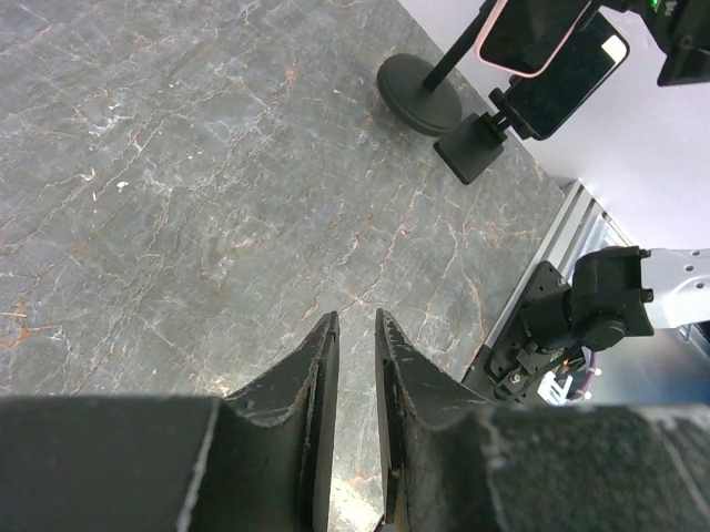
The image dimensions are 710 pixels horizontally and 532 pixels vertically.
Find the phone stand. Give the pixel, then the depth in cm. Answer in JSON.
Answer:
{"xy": [419, 94], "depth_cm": 50.6}

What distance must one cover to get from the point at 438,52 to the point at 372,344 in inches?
18.21

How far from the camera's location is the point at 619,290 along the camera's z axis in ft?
1.329

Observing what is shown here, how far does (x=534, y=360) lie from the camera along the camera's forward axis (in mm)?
500

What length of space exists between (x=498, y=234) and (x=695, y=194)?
1.048 feet

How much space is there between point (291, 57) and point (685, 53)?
39.3 centimetres

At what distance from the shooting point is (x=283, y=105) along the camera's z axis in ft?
1.524

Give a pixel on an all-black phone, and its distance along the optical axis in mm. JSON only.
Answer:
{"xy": [571, 78], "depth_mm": 499}

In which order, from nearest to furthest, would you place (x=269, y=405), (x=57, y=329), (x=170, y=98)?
(x=269, y=405) < (x=57, y=329) < (x=170, y=98)

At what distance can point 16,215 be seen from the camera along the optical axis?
0.311 metres

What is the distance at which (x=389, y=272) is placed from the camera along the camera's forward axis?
0.458 m

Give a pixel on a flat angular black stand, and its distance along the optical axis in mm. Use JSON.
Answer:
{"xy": [472, 150], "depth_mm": 583}

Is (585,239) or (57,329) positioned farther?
(585,239)

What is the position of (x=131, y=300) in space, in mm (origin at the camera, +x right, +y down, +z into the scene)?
(-175, 25, 329)

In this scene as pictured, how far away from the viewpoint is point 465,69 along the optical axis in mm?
651

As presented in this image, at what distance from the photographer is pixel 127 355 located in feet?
1.034

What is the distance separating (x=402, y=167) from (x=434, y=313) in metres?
0.178

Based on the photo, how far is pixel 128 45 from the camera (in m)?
0.399

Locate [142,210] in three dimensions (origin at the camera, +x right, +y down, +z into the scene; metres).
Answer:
(-0.180, -0.047, 0.356)

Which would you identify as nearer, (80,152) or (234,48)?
(80,152)
